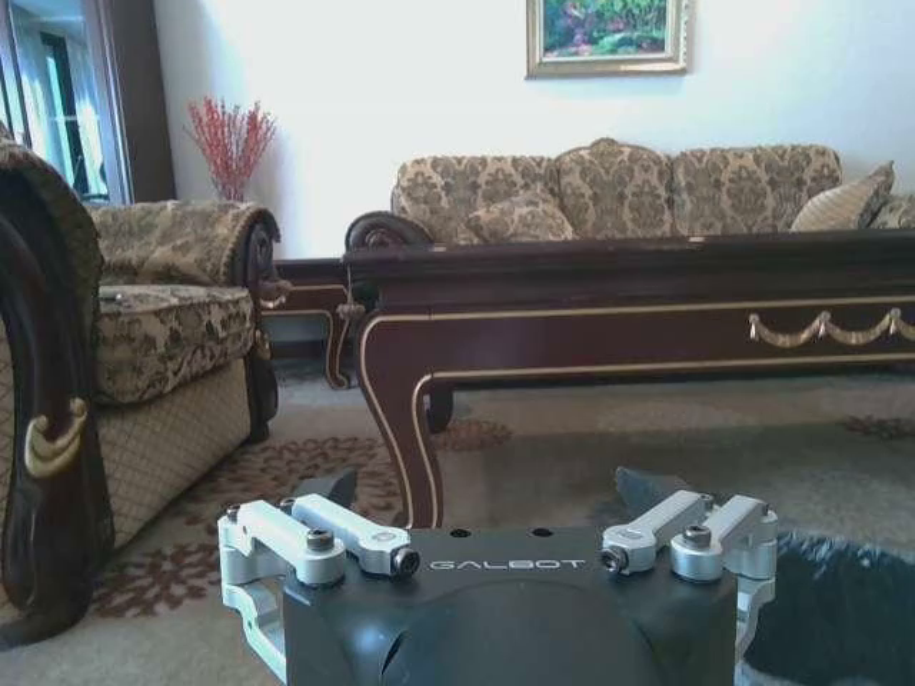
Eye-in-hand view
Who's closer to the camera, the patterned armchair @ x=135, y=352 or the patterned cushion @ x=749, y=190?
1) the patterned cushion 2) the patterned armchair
2
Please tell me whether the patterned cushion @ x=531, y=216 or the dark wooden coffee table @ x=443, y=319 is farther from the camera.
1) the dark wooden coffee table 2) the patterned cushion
2
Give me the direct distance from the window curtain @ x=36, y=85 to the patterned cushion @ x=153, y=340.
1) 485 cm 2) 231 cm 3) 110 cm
2
